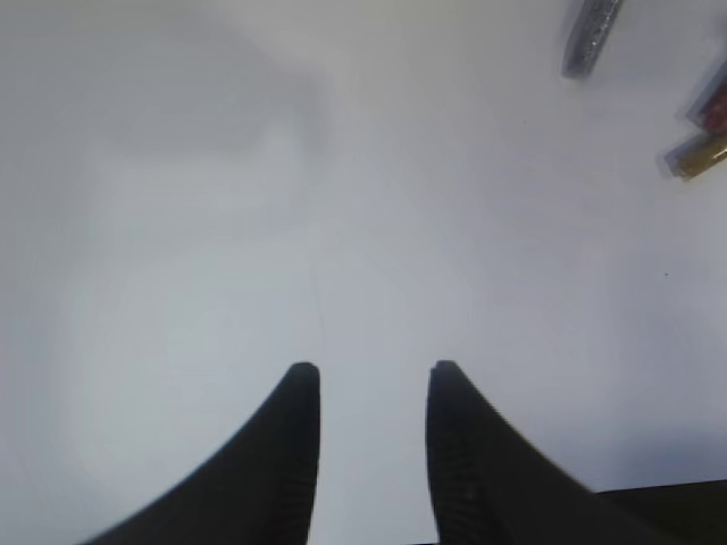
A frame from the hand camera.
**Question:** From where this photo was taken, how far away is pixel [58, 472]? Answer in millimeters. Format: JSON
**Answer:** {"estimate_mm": 365}

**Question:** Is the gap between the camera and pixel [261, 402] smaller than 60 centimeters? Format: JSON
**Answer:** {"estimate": true}

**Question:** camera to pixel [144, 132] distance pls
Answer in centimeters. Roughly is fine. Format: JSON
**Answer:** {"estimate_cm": 33}

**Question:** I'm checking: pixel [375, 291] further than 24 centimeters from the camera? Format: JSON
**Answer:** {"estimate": true}

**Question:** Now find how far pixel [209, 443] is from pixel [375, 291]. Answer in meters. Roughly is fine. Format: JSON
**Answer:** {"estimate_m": 0.14}

